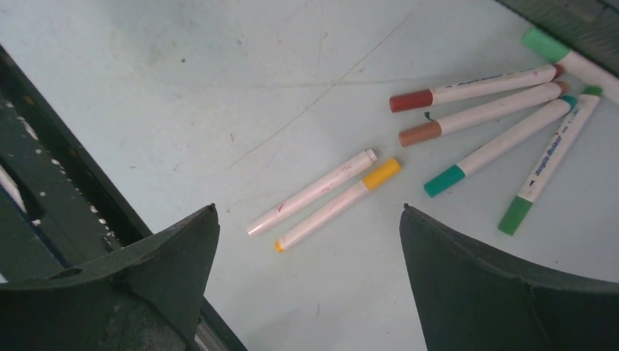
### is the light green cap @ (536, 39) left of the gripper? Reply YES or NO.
NO

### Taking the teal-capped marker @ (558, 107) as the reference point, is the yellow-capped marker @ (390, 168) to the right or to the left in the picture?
left

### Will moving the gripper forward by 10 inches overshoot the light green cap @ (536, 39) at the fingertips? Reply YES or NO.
YES

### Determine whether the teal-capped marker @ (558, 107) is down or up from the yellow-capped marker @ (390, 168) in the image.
up

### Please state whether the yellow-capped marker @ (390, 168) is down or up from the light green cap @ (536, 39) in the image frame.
down

